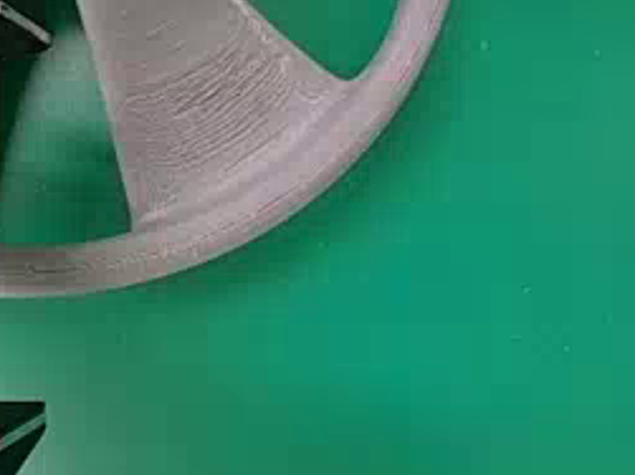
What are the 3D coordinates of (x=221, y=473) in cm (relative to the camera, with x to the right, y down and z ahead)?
(-4.0, 9.7, 22.4)

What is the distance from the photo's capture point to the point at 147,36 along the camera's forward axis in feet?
0.61

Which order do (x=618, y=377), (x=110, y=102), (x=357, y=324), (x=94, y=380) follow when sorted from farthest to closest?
(x=618, y=377) → (x=357, y=324) → (x=94, y=380) → (x=110, y=102)

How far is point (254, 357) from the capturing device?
22.7 centimetres

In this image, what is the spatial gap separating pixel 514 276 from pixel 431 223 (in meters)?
0.05

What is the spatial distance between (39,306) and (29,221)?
0.03 metres

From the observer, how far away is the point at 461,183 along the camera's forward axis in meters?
0.25

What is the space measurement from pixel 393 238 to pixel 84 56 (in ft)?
0.48

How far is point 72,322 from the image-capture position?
210 millimetres

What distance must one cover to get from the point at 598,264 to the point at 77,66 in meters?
0.25

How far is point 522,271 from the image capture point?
10.24 inches

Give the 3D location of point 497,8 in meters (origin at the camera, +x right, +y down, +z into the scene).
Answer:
(0.084, -0.107, 0.254)

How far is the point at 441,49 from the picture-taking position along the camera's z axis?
24.7 cm

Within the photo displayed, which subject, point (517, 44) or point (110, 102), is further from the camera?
point (517, 44)

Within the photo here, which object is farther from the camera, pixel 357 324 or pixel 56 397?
pixel 357 324

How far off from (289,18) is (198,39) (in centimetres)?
4.9

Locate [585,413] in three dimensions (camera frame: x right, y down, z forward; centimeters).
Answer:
(13.0, 8.6, 27.0)

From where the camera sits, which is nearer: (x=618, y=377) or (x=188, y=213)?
(x=188, y=213)

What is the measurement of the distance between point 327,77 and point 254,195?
55mm

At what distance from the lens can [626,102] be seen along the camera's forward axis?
0.900 feet

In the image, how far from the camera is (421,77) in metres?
0.24

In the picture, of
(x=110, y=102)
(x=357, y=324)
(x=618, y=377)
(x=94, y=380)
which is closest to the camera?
(x=110, y=102)

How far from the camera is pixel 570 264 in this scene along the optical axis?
26.7cm
